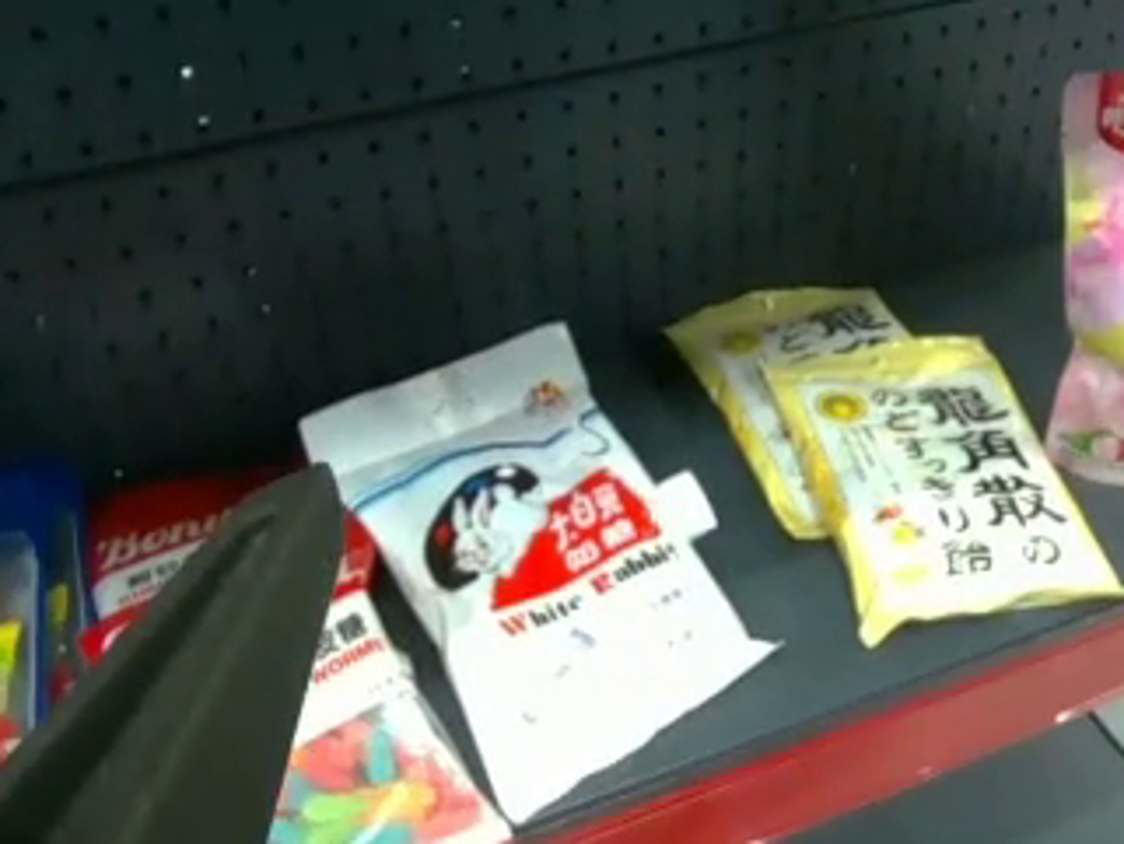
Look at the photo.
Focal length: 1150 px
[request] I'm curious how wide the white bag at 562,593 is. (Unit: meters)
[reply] Roughly 0.12 m.
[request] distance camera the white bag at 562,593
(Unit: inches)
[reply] 19 in.
